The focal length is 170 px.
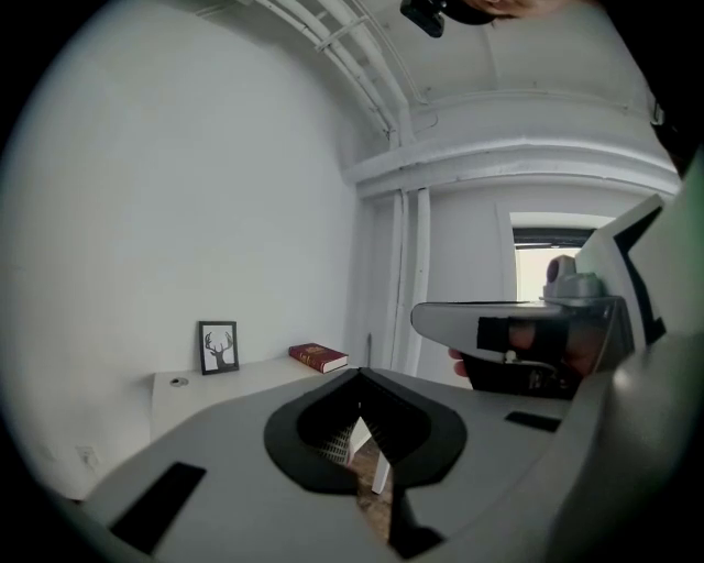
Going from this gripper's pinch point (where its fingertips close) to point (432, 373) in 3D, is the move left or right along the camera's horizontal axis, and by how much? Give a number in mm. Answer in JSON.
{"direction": "right", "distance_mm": 536}

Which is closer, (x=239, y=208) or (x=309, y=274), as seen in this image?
(x=239, y=208)

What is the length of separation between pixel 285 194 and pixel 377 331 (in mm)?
1220

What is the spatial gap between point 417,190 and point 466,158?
16.82 inches

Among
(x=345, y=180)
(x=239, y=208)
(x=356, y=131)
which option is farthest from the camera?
(x=356, y=131)

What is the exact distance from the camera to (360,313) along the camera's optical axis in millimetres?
1361

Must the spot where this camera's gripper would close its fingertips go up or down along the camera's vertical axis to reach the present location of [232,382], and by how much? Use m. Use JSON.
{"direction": "down", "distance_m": 0.298}

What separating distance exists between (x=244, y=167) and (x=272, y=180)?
0.15 meters

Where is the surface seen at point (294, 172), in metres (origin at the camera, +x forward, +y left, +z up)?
(0.809, 0.340, 0.634)

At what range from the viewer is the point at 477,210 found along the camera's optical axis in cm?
101.8

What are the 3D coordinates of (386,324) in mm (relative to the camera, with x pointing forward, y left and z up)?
(1137, -229, -294)

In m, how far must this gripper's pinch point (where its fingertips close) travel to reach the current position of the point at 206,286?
0.70

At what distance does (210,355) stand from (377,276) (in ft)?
4.15

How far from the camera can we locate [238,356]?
56.8 cm

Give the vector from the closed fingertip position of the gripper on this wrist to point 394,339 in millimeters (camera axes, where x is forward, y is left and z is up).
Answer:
(980, -268, -332)

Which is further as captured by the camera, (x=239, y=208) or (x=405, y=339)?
(x=405, y=339)

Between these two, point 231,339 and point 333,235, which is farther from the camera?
point 333,235

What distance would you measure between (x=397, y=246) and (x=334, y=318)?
2.222 feet

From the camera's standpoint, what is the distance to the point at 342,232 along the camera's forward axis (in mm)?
1170

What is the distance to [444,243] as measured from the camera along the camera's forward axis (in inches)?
44.60

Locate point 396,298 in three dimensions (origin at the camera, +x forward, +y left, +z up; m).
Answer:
(1.122, -0.293, -0.106)

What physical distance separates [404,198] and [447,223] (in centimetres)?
38.4

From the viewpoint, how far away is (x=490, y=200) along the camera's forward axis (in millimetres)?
971

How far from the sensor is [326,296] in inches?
41.18

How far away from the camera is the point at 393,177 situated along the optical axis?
3.679 feet

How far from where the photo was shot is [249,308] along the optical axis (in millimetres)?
658

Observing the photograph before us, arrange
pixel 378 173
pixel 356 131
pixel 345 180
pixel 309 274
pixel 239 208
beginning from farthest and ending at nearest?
1. pixel 356 131
2. pixel 345 180
3. pixel 378 173
4. pixel 309 274
5. pixel 239 208
